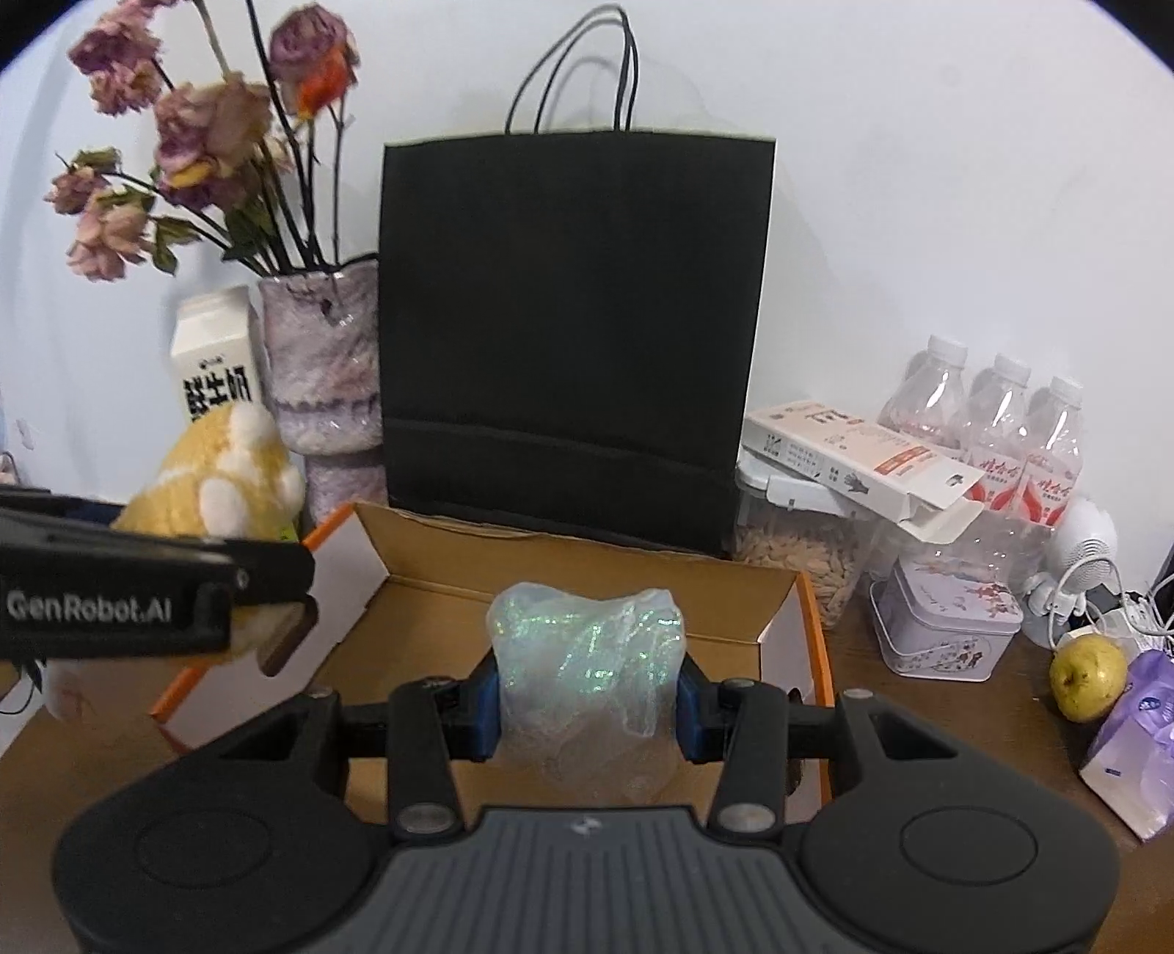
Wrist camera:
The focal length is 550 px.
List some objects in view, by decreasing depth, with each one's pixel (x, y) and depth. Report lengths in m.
open cardboard box: [400, 596]; 0.398 m
clear plastic container: [1007, 548]; 0.360 m
clear plastic container: [793, 522]; 0.355 m
clear plastic bottle: [925, 406]; 0.352 m
flower vase: [321, 336]; 0.346 m
clear plastic bottle: [990, 428]; 0.342 m
white milk carton: [217, 359]; 0.342 m
black paper bag: [568, 321]; 0.310 m
white flat carton: [899, 478]; 0.282 m
yellow plush toy: [230, 474]; 0.145 m

